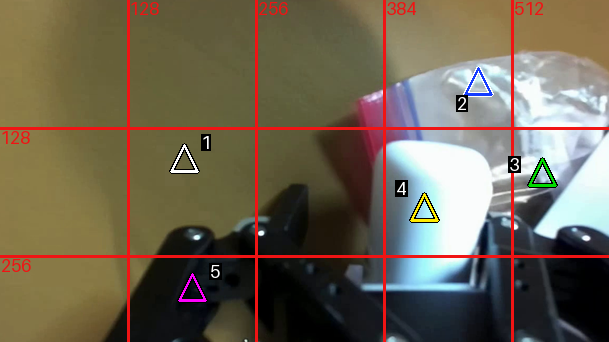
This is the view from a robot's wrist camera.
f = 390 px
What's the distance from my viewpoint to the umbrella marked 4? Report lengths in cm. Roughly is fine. 11 cm.
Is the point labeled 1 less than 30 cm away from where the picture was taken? Yes.
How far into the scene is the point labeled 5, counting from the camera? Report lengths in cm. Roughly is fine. 10 cm.
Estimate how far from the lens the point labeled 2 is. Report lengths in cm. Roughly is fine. 16 cm.
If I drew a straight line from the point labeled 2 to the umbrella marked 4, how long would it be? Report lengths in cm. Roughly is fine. 7 cm.
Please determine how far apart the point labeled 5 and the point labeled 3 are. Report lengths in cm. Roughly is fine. 14 cm.
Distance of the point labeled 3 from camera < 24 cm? Yes.
